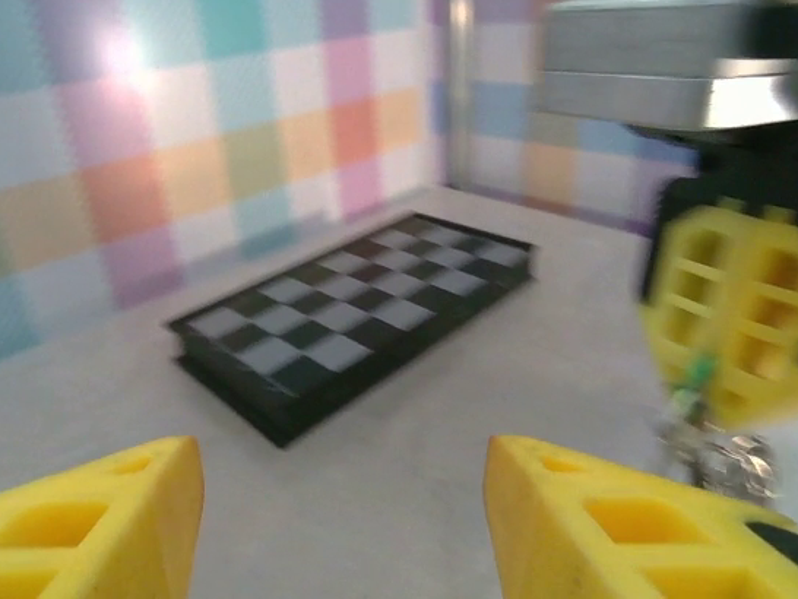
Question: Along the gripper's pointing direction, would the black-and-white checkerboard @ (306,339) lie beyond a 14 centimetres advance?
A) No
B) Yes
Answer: B) Yes

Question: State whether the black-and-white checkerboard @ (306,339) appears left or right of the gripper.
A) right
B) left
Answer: B) left

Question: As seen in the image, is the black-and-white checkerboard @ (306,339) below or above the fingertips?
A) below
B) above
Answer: B) above

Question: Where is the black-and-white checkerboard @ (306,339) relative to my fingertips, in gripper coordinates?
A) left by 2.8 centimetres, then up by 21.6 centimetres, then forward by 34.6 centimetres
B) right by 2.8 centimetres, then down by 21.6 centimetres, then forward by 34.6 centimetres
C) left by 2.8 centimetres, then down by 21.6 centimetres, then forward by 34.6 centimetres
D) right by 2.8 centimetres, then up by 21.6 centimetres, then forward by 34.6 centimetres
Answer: C) left by 2.8 centimetres, then down by 21.6 centimetres, then forward by 34.6 centimetres

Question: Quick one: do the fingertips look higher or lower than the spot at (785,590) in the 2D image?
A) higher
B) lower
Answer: A) higher

